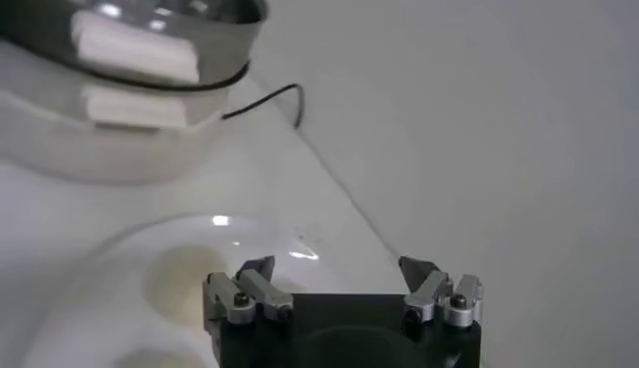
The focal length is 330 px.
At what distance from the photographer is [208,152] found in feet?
1.471

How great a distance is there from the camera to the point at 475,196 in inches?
17.47

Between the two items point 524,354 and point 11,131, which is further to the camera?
point 524,354

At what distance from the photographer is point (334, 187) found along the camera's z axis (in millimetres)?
533

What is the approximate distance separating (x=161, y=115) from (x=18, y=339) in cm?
21.5

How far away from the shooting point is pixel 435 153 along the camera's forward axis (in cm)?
47.8

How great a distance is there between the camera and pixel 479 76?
1.362ft

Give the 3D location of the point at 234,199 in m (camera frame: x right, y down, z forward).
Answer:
(-0.113, 0.015, 0.422)

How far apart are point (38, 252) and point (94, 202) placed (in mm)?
66

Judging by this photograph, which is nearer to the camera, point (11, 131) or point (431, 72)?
point (11, 131)

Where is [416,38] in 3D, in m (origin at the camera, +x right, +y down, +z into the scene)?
(0.136, -0.217, 0.479)

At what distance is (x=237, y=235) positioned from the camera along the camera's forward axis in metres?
0.381

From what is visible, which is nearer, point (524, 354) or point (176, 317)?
point (176, 317)

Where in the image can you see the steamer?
(150, 20)

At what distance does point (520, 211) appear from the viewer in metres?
0.405

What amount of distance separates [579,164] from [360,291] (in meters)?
0.288

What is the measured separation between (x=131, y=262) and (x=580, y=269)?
0.471 m

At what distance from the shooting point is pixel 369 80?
1.804ft
